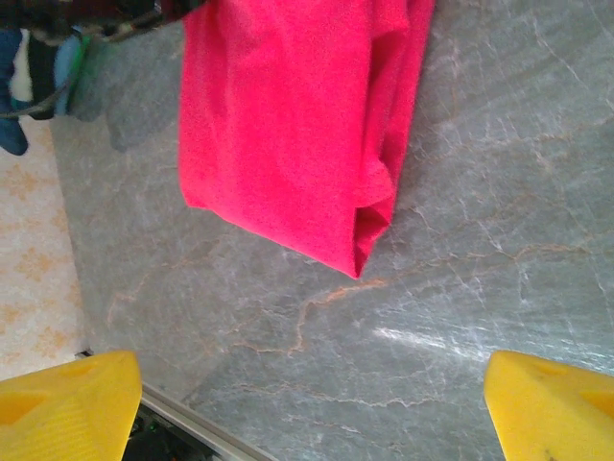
is pixel (340, 97) nearer to camera compared to pixel (212, 336)
A. No B. Yes
B
is pixel (365, 342) nearer to camera compared to the red t-shirt at pixel (288, 125)
A. No B. Yes
A
is pixel (259, 84) nearer to camera compared to pixel (362, 71)
A. No B. Yes
A
is pixel (337, 62) nearer to camera compared to pixel (82, 410)
A. Yes B. No
B
In three-dimensional space, how far apart are pixel (82, 410) and the red t-shirt at pixel (288, 125)?
A. 103 millimetres B. 57 millimetres C. 336 millimetres D. 186 millimetres
D
Pixel (362, 71) to pixel (340, 97), how far?
A. 18 millimetres B. 36 millimetres
A
